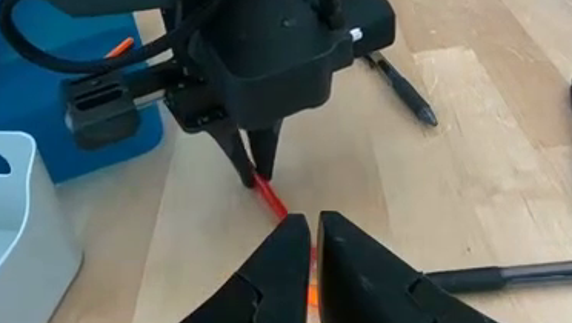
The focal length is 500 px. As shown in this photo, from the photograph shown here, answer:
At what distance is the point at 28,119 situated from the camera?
12.28 inches

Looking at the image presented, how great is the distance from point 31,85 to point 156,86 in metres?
0.269

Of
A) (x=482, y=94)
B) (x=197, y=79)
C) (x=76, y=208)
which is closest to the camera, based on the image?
(x=197, y=79)

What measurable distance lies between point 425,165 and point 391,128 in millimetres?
43

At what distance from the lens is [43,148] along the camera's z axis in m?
0.330

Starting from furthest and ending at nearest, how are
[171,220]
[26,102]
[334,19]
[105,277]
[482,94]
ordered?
[26,102] → [482,94] → [171,220] → [105,277] → [334,19]

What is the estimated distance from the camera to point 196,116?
26.5 centimetres

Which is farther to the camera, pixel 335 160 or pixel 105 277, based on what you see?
pixel 335 160

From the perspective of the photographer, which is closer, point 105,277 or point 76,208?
point 105,277

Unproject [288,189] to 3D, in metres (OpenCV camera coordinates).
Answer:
(0.001, 0.018, 0.314)

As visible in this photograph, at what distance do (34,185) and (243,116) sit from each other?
11.7 cm

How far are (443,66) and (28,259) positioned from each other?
0.314 metres

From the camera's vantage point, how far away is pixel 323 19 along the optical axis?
0.766ft

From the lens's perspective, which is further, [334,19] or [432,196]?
[432,196]

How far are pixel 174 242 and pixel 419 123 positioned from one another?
0.590 feet

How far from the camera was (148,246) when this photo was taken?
295 millimetres

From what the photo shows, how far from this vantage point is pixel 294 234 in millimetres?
91

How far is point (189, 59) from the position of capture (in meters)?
0.242

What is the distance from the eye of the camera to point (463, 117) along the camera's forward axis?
34.1cm

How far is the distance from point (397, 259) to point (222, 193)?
0.246 m

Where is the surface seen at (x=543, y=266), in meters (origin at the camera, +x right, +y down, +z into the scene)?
(0.123, 0.051, 0.244)

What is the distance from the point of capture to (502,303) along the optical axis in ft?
0.780

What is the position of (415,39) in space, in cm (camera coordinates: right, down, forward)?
(11.0, -10.4, 42.6)
